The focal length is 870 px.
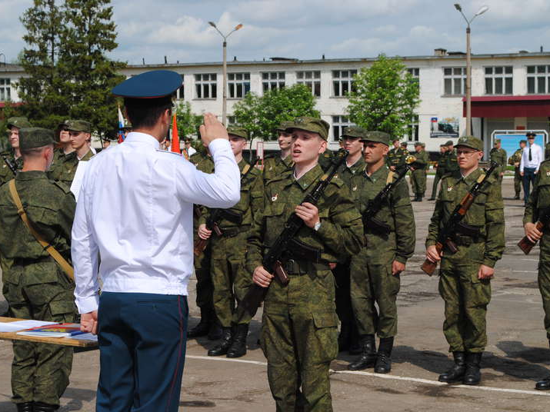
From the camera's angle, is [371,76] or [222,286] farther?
[371,76]

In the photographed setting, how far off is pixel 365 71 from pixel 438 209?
2268 inches

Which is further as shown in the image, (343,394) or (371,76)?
(371,76)

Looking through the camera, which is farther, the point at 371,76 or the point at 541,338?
the point at 371,76

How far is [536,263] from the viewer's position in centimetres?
1658

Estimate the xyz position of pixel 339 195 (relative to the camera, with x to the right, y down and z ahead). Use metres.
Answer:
(0.44, -0.07, 6.00)

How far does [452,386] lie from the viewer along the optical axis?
7992mm

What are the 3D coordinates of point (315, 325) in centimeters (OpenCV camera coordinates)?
(27, 80, 584)

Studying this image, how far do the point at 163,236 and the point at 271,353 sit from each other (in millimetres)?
2054

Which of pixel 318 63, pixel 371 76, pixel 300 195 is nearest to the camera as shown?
pixel 300 195

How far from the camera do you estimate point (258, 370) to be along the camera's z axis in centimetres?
855

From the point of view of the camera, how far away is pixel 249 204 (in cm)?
976

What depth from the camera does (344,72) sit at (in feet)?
249

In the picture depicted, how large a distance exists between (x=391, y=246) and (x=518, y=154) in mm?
25633

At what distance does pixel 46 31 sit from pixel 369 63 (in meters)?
26.8

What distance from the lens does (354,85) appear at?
6715 cm

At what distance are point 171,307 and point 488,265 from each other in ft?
14.7

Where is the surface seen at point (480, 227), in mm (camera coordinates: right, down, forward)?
(1892, 195, 8058)

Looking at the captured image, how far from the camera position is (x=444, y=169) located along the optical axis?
3113 centimetres

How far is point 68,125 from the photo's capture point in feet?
37.4

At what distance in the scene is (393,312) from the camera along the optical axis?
8571 mm

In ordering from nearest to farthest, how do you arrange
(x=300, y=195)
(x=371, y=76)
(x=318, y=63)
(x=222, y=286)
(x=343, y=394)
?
(x=300, y=195) < (x=343, y=394) < (x=222, y=286) < (x=371, y=76) < (x=318, y=63)

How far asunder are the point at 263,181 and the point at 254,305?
377 centimetres
